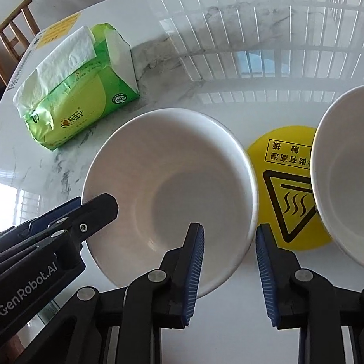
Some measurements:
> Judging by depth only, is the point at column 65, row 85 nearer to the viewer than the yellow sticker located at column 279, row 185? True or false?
False.
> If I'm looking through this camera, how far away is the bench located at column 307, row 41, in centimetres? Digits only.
18.5
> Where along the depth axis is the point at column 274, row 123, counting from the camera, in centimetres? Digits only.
18.0
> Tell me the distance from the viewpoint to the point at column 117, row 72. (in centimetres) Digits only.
20.0
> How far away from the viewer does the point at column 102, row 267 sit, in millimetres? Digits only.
138
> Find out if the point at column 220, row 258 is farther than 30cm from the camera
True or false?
False.
